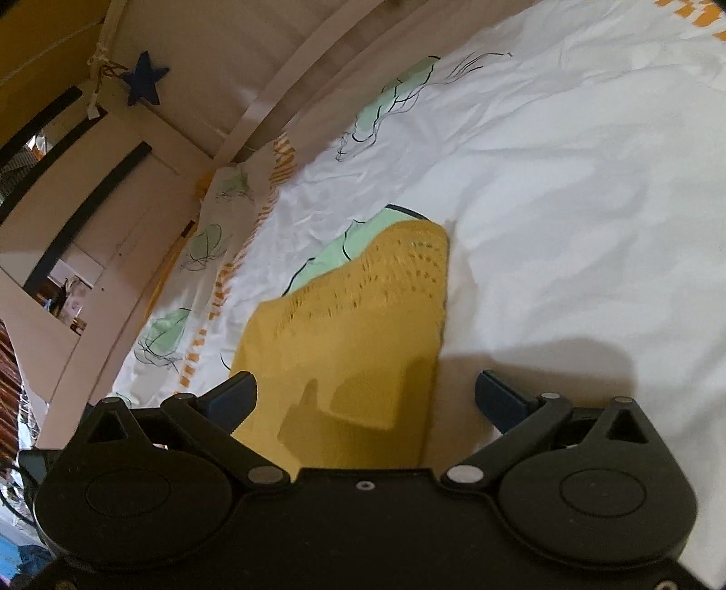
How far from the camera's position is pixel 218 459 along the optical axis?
0.193 ft

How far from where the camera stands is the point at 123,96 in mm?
853

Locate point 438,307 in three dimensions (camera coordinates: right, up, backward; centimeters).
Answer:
(3.4, -0.5, -15.8)

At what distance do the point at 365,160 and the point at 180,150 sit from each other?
1.01 metres

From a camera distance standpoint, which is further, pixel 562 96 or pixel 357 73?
pixel 357 73

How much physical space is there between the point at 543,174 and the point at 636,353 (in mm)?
103

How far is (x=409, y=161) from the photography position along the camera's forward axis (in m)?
0.29

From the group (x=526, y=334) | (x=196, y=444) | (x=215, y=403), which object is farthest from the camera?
(x=526, y=334)

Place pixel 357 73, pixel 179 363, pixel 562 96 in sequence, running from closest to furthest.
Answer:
pixel 562 96 < pixel 179 363 < pixel 357 73

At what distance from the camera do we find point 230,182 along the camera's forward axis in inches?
36.21

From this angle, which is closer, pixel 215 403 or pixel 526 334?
pixel 215 403

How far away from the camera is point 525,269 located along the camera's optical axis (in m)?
0.13

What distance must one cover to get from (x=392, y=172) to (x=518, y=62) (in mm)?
172

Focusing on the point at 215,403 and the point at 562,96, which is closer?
the point at 215,403

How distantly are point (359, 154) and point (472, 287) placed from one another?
366mm

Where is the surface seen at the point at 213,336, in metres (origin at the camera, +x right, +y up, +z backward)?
(-0.235, -0.059, -0.478)

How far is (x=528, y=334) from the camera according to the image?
11.6 centimetres

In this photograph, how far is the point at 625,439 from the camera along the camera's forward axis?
62mm

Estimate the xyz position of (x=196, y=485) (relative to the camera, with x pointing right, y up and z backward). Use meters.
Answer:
(-0.031, -0.034, -0.049)

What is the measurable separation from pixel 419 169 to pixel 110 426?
272 millimetres

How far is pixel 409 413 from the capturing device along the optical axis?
0.13 m

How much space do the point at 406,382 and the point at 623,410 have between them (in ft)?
0.30

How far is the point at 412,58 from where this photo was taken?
54.8 cm
